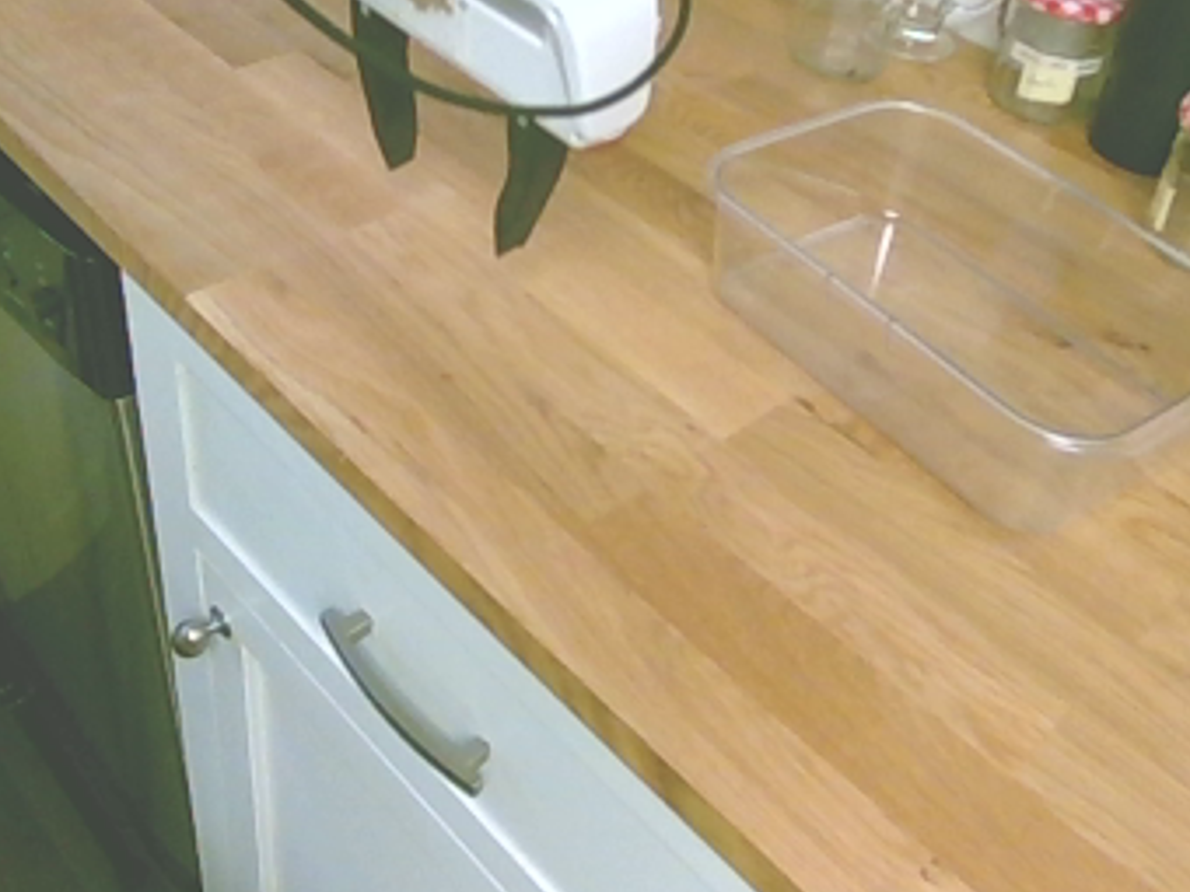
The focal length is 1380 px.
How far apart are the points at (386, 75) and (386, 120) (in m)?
0.027
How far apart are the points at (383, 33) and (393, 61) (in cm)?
1.7
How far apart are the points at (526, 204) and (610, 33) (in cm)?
12.5
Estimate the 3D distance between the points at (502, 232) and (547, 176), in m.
0.037
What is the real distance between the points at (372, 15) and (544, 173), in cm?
11.3
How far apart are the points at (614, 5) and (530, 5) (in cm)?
3.9
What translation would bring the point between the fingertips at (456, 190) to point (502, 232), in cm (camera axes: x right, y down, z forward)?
2.5, 2.2, -3.3
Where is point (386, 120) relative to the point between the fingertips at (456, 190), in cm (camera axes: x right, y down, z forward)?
-3.5, -3.5, -0.3
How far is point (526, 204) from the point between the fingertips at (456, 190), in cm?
5.9
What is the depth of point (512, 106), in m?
0.602
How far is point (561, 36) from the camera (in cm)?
54.0
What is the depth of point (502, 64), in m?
0.582
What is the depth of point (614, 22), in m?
0.539
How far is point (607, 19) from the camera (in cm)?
53.5
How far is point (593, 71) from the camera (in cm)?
54.2
